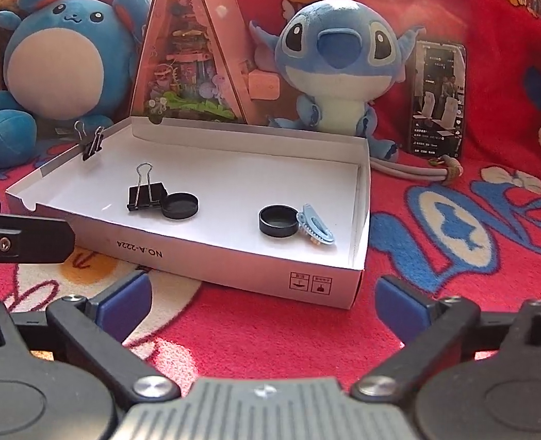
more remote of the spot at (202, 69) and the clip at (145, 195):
spot at (202, 69)
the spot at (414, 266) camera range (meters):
0.287
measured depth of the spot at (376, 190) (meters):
0.385
